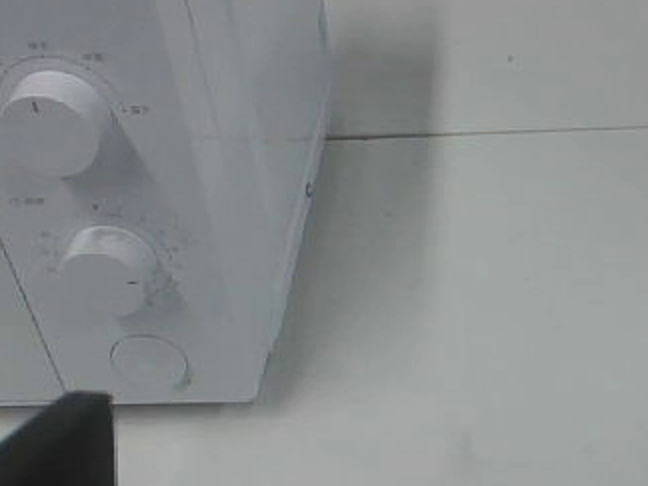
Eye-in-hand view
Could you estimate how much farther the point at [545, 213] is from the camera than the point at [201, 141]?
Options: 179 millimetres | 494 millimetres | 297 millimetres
179 millimetres
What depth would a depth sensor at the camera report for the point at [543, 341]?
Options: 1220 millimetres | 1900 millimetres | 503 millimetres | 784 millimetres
503 millimetres
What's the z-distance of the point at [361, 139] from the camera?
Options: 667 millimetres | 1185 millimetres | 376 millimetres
667 millimetres
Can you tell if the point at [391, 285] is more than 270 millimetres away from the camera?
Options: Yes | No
Yes
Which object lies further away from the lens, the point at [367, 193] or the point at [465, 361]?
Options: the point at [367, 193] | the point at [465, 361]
the point at [367, 193]
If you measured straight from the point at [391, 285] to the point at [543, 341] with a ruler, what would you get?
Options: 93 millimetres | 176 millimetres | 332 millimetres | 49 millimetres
93 millimetres
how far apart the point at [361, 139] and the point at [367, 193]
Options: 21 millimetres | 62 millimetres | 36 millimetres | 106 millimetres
62 millimetres
